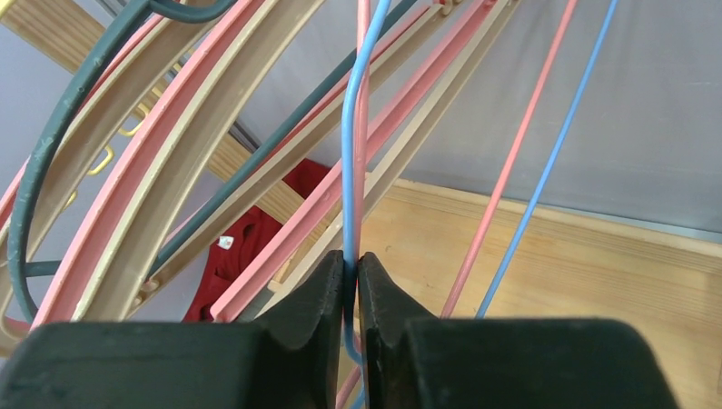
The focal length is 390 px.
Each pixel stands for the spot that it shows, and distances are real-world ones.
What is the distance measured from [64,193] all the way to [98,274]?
50mm

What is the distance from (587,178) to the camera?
1.605 ft

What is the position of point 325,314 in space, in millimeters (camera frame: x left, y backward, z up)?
(8, -88, -25)

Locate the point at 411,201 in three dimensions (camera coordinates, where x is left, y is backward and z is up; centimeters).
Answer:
(-8.2, -63.8, 0.5)

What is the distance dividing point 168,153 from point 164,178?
10mm

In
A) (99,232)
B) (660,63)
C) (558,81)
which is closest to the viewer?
(99,232)

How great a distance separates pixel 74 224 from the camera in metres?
0.583

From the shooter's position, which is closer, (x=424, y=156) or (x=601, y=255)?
(x=601, y=255)

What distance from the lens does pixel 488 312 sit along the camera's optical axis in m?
0.510

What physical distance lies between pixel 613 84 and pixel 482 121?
149 millimetres

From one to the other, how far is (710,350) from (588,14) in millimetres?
362

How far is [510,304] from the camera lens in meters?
0.504

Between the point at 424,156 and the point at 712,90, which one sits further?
the point at 424,156

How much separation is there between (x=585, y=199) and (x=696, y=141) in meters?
0.157

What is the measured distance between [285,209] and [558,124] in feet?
1.188

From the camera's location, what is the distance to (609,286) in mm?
471

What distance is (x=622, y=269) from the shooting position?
474mm

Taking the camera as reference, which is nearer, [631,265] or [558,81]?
[558,81]

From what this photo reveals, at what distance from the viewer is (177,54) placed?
17.4cm

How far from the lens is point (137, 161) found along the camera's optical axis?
14.9 centimetres

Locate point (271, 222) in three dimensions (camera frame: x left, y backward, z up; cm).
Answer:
(15.8, -68.8, -3.1)

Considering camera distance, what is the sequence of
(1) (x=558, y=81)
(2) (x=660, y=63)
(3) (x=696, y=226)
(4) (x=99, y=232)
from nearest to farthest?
(4) (x=99, y=232) → (2) (x=660, y=63) → (1) (x=558, y=81) → (3) (x=696, y=226)

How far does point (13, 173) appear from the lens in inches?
20.07
